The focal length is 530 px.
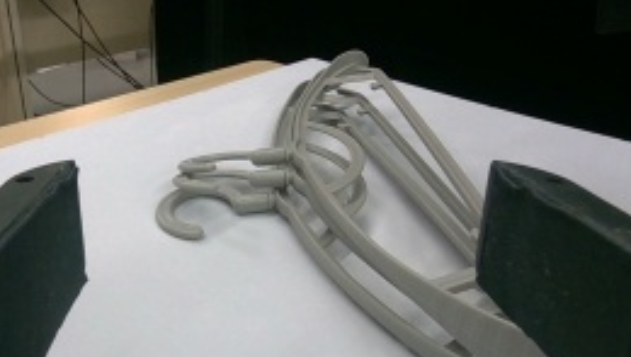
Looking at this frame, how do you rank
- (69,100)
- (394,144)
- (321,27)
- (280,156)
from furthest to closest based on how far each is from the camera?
(69,100), (321,27), (394,144), (280,156)

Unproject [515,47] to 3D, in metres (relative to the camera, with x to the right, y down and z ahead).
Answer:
(0.339, -0.227, 0.952)

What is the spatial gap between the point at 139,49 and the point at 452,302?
1.957 m

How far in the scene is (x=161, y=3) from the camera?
1.502 m

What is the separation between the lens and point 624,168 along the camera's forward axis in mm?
497

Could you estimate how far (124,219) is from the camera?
354 millimetres

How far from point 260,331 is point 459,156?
282 mm

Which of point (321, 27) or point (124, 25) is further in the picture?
point (124, 25)

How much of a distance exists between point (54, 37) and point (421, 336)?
5.873 ft

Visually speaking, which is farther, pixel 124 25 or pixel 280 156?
pixel 124 25

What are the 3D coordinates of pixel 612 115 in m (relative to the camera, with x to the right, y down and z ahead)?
(0.455, -0.100, 0.883)

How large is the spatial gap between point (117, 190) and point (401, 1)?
0.856m

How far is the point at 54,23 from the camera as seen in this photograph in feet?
5.451

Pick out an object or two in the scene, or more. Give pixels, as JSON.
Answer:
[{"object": "hangers", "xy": [355, 190]}]

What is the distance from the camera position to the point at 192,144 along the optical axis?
471mm

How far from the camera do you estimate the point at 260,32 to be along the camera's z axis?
1440 mm

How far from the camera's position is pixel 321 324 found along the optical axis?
0.953ft

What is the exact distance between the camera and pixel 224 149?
0.470 metres
